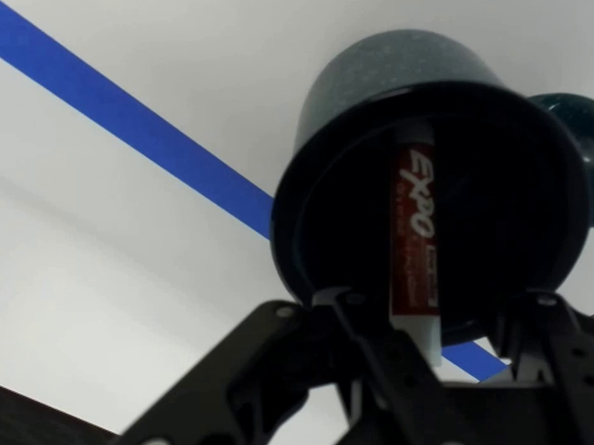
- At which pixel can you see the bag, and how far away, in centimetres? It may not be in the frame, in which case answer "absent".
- absent
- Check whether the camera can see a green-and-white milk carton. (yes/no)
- no
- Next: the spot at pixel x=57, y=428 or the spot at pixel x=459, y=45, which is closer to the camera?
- I'd say the spot at pixel x=459, y=45.
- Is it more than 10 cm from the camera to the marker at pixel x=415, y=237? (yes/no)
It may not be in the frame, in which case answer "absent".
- yes
